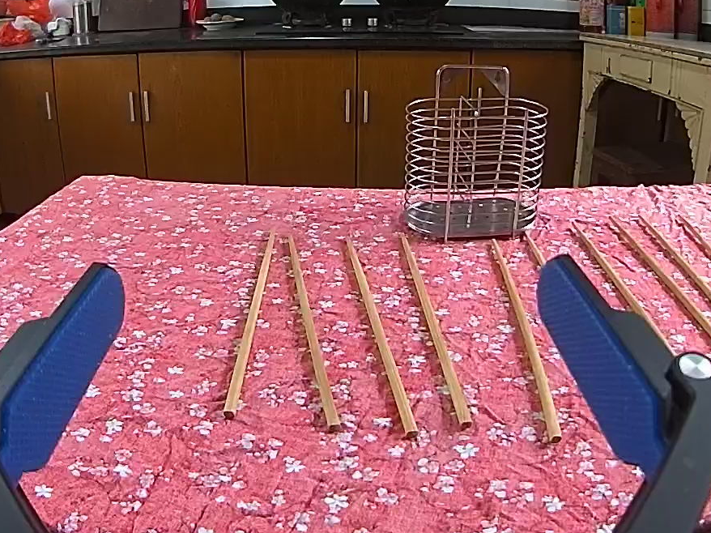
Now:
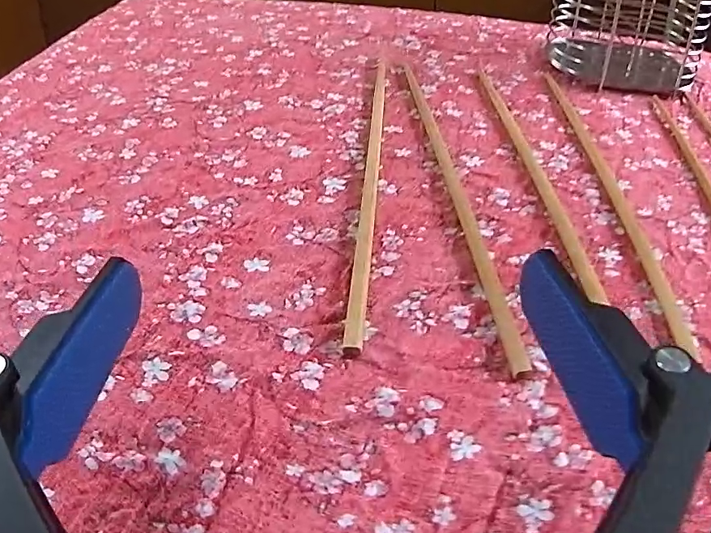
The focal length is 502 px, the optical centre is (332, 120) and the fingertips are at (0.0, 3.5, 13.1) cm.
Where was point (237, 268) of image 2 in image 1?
[163, 372]
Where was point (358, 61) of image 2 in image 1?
[255, 235]
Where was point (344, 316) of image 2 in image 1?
[226, 397]
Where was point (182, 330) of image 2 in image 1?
[129, 405]
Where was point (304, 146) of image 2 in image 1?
[210, 298]
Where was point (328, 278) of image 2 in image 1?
[219, 377]
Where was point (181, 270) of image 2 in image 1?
[128, 373]
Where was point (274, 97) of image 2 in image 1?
[191, 264]
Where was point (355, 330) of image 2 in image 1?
[231, 404]
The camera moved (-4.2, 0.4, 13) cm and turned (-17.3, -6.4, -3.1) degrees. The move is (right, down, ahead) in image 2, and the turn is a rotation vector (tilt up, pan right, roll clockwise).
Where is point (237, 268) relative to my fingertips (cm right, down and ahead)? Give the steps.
Match in image 1: (163, 372)
Lens distortion: too large to triangulate
Depth by eye ≈ 19.5 cm
Right of the camera ≈ -3.9 cm
Down from the camera ≈ 6.0 cm
From the fingertips = (right, down, depth) - fingertips = (-3.9, 6.0, 19.5) - (0.0, 3.5, 13.1) = (-3.9, 2.5, 6.4) cm
Would the fingertips close on that exact spot? no
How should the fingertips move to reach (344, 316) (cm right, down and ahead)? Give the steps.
Match in image 1: (226, 397)
Lens distortion: too large to triangulate
Depth by eye ≈ 17.6 cm
Right of the camera ≈ 0.4 cm
Down from the camera ≈ 7.3 cm
From the fingertips = (right, down, depth) - fingertips = (0.4, 7.3, 17.6) - (0.0, 3.5, 13.1) = (0.4, 3.8, 4.5) cm
Would the fingertips close on that exact spot? no
